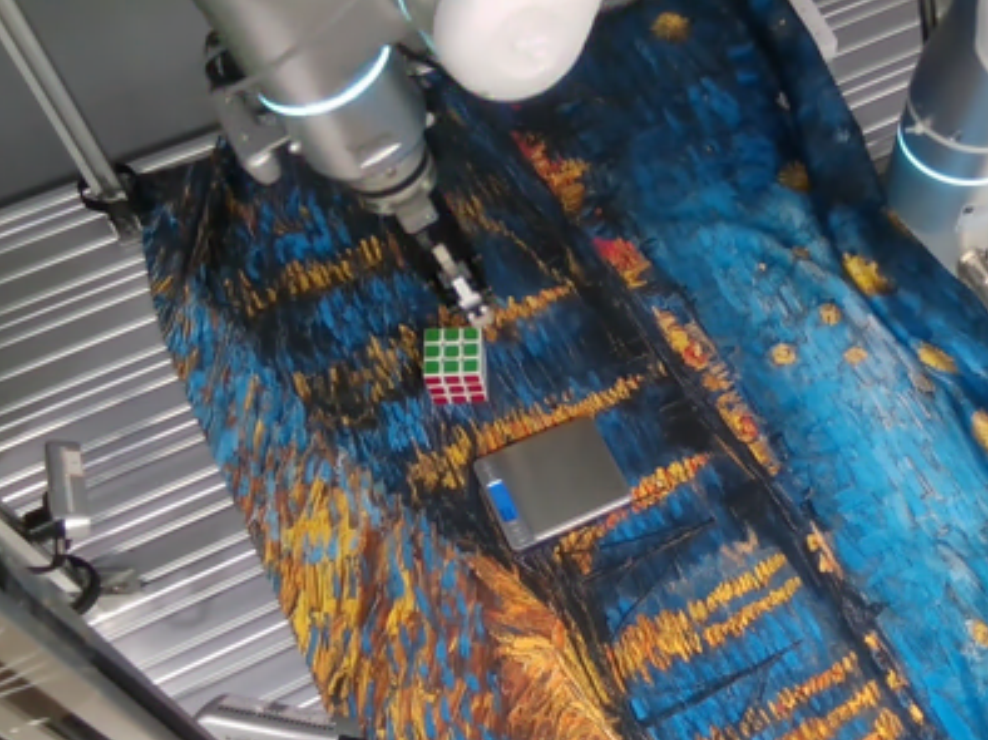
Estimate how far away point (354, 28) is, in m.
0.754
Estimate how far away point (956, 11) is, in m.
0.955
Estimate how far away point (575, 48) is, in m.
0.710
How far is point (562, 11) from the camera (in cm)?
68.2
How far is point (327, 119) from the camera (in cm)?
78.7
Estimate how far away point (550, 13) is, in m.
0.678
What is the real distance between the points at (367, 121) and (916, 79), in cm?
51.0
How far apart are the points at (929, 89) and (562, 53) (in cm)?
44.5
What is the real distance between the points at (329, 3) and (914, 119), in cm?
56.2
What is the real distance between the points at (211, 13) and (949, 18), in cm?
58.7
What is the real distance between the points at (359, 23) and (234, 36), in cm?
8.0
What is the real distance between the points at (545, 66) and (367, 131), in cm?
17.0
